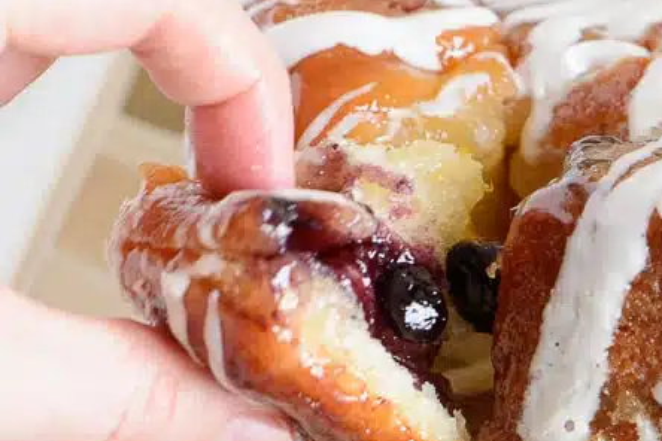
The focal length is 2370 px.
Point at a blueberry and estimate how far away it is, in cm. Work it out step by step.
Location: (474, 282)
Edges: (470, 242), (479, 330)
Apparent size = √((479 − 470)² + (330 − 242)²) = 88 px
Physical size ≈ 1.1 cm
Depth = focal length × physical size / apparent size = 2370 × 1.1 / 88 = 29.6 cm
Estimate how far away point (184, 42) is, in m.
0.26
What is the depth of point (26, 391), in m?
0.25
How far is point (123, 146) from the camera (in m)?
0.41
